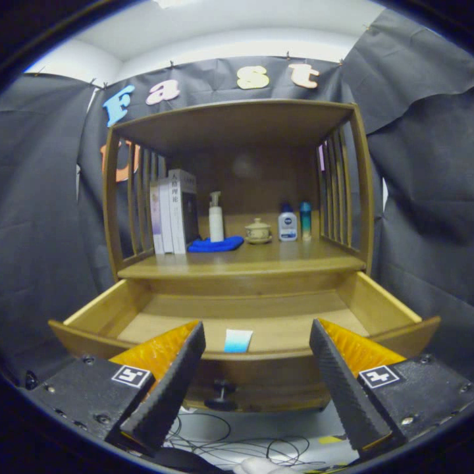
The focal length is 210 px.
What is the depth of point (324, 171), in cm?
62.1
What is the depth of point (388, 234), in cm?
92.0
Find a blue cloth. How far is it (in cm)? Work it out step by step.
Position in the image: (201, 245)
Edge pixels: (187, 248), (243, 242)
Apparent span = sqrt((243 - 187)**2 + (248 - 242)**2) = 56 px
Physical span ~ 16.8 cm
Distance = focal length * physical span / apparent span = 210 * 16.8 / 56 = 63.0 cm
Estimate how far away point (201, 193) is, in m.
0.692
